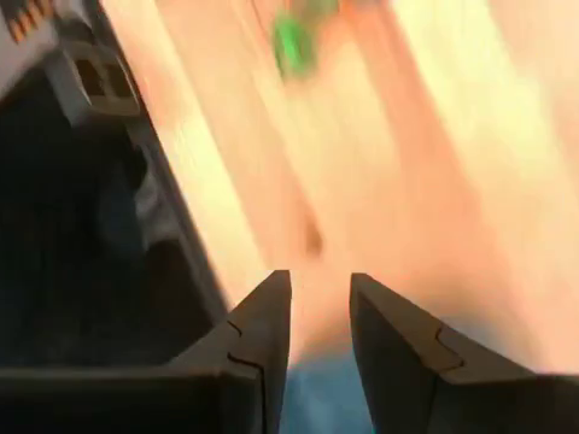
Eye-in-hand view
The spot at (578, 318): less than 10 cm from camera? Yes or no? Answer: No.
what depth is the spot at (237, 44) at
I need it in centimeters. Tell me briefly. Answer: Looks like 26.2 cm.
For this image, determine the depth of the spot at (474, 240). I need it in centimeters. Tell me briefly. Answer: Roughly 22.1 cm.
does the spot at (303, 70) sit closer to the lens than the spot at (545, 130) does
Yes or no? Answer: No.
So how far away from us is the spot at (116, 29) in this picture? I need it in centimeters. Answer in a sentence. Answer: The camera is 30.0 cm from the spot at (116, 29).
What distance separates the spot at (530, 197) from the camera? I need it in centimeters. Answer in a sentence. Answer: I'd say 20.8 cm.
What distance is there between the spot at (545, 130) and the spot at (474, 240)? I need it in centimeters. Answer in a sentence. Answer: I'd say 6.7 cm.
